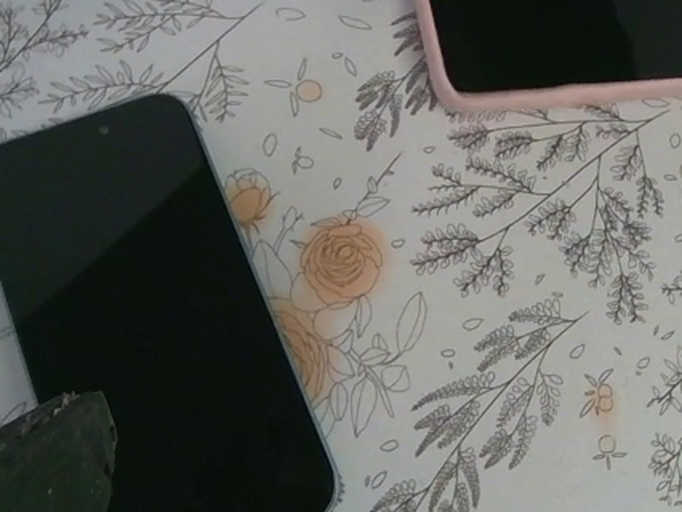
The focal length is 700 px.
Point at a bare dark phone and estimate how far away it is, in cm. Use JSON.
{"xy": [149, 314], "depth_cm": 21.0}
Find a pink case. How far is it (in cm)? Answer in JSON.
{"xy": [605, 10], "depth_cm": 27.9}
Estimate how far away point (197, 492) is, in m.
0.196
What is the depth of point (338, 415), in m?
0.216
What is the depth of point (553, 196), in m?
0.255
